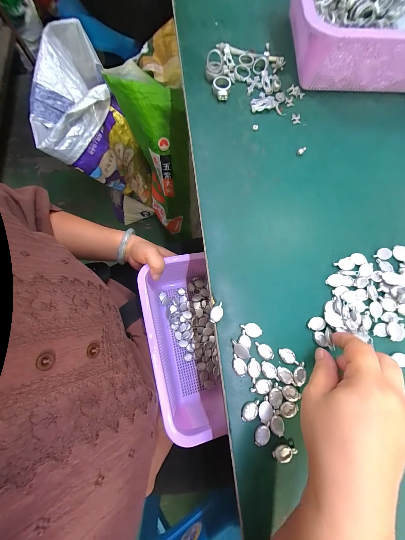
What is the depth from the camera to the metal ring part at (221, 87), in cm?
29.0
